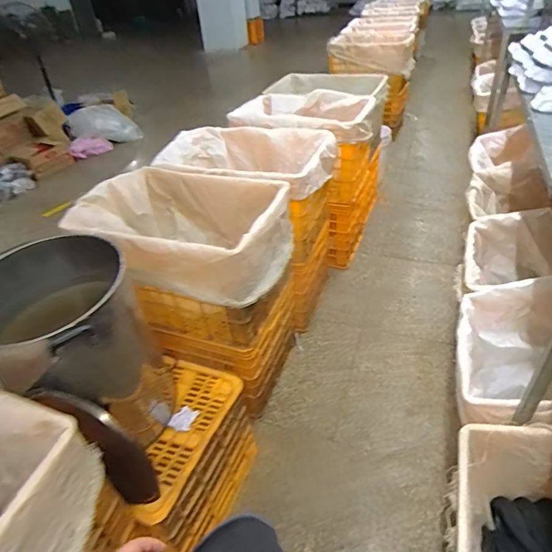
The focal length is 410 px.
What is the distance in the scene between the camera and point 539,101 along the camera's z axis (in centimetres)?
148.6

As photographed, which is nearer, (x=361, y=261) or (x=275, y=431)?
(x=275, y=431)

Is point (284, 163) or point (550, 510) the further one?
point (284, 163)

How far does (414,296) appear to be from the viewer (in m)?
2.186

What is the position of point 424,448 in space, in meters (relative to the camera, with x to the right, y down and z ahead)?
(0.542, 0.628, 1.502)

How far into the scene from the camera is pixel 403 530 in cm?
129.4

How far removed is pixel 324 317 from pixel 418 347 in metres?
0.460

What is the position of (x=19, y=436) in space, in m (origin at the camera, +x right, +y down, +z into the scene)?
(-0.475, 0.297, 0.765)

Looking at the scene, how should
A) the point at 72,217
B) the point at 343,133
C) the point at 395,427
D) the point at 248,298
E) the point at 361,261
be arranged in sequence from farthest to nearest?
the point at 361,261
the point at 343,133
the point at 395,427
the point at 72,217
the point at 248,298

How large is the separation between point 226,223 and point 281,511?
1.061 m

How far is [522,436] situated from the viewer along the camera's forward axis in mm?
1005

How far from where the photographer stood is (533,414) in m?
1.024

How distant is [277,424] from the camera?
1622 millimetres

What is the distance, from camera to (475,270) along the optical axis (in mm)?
1560

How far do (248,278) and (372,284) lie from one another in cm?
121.5

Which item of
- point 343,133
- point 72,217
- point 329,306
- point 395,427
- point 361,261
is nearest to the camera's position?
point 72,217

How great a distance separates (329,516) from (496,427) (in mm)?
639

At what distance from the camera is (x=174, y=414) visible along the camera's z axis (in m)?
1.244

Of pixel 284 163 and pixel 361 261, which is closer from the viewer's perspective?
pixel 284 163

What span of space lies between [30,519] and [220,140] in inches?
64.86

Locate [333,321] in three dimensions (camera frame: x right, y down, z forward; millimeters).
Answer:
(285, 225, 2037)

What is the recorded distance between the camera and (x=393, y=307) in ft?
6.952

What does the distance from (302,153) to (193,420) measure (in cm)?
126.4
